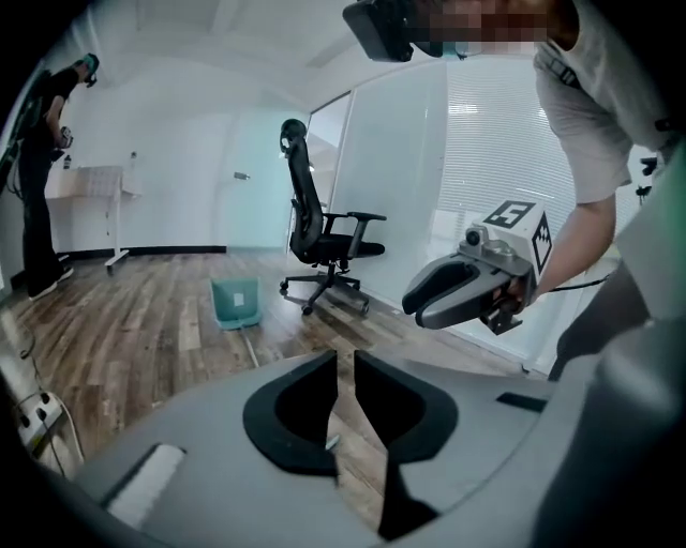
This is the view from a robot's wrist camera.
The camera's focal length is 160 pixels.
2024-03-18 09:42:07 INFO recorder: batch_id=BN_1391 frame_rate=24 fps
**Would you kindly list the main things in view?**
Two people, gripper devices, office chair, teal dustpan, table, window blinds

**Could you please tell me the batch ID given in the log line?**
The batch ID in the log line is BN_1391.

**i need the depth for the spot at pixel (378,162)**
127.3 cm

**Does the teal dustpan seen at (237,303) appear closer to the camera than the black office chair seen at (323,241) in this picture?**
yes

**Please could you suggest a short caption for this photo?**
Gripper's view of an office room

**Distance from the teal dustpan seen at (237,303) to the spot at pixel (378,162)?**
153.2 cm

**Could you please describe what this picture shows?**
A wide-angle view from a gripper shows a room with a wood-look floor, where one person holds another gripper device on the right and another person stands at the far left, with an office chair and a teal dustpan between them.

